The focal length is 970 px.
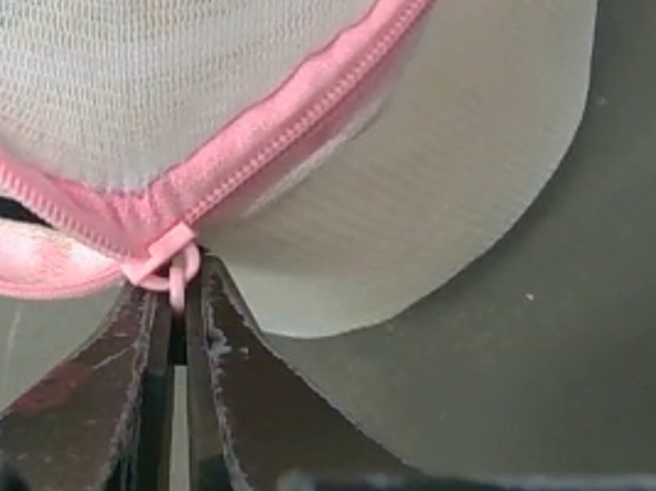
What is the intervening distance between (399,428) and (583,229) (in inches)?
2.97

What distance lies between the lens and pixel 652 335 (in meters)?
0.272

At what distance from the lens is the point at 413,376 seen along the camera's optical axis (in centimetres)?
28.1

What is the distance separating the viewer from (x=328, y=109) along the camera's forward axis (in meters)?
0.120

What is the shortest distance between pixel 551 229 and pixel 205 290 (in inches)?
6.89

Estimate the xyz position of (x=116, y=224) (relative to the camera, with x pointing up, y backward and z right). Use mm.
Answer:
(2, -110, -24)

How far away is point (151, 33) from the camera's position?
4.14 inches

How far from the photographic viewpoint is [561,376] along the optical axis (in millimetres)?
275

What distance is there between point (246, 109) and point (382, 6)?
0.074ft

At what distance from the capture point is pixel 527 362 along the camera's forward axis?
27.7 cm

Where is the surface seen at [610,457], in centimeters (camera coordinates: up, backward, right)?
(-5.5, -27.0, 7.3)

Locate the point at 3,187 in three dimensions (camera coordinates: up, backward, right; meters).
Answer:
(0.006, -0.100, -0.035)

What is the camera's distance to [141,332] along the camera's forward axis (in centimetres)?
10.9

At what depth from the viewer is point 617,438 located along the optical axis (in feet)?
0.888

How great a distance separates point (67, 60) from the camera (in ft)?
0.331
